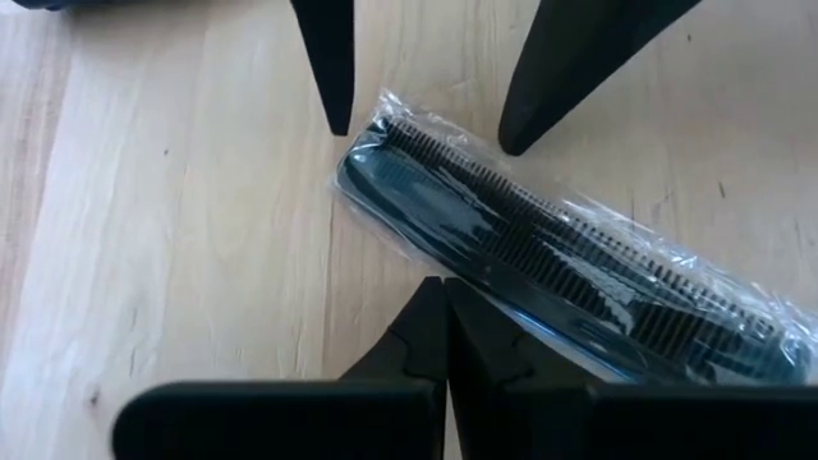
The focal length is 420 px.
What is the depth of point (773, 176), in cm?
10.2
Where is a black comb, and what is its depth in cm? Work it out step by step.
Position in the image: (643, 318)
Edge pixels: (543, 325), (597, 228)
Span in the image = sqrt((597 - 543)^2 + (325 - 228)^2) = 111 px
Real span ≈ 2.7 cm
Distance = focal length * real span / span in the image = 420 * 2.7 / 111 = 10.2 cm
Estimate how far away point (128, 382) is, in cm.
10.8
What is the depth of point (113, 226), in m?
0.118
